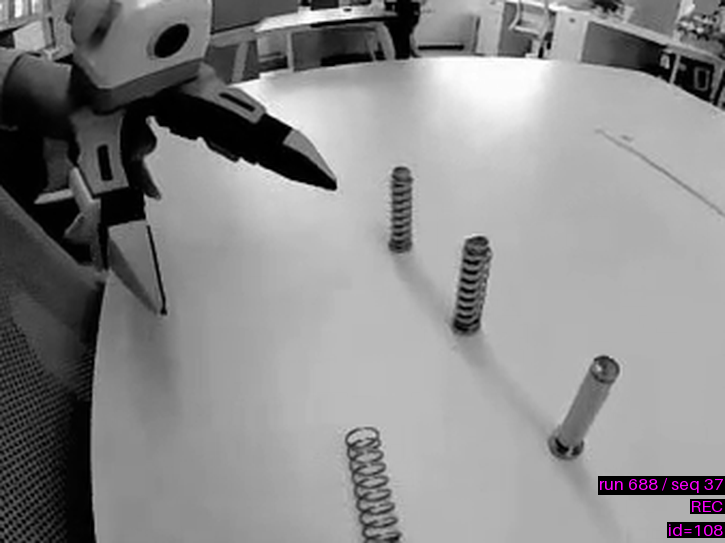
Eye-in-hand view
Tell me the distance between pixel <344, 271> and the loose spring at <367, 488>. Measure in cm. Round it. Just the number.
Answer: 15
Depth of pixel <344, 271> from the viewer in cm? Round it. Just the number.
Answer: 30
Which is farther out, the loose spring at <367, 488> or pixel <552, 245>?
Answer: pixel <552, 245>
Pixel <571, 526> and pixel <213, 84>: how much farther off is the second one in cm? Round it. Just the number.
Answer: 12
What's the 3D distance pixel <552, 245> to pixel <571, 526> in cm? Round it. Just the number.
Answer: 21
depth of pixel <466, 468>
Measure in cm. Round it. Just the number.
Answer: 18
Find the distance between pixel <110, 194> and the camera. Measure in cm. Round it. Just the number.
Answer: 21
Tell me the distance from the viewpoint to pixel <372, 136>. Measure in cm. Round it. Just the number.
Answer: 49
